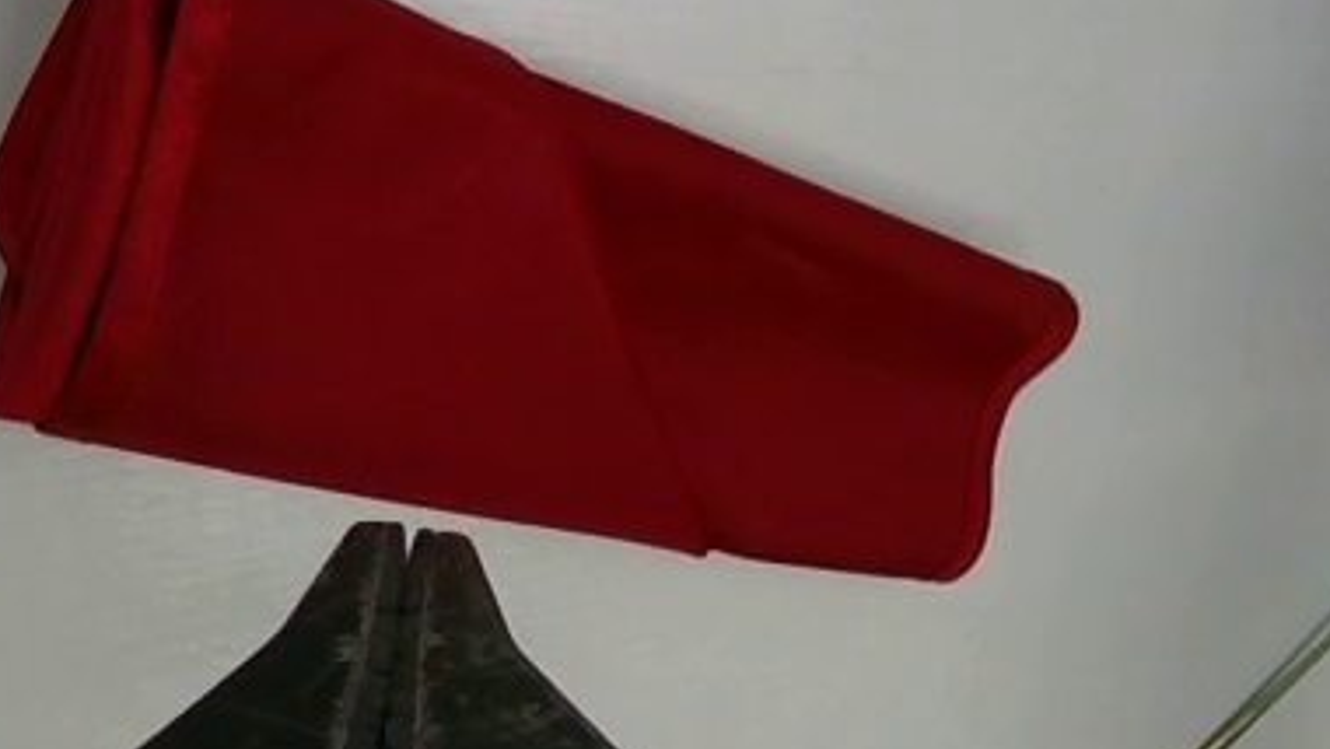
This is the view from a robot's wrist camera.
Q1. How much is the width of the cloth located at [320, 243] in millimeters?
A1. 84 mm

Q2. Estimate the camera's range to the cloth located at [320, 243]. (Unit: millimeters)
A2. 236 mm

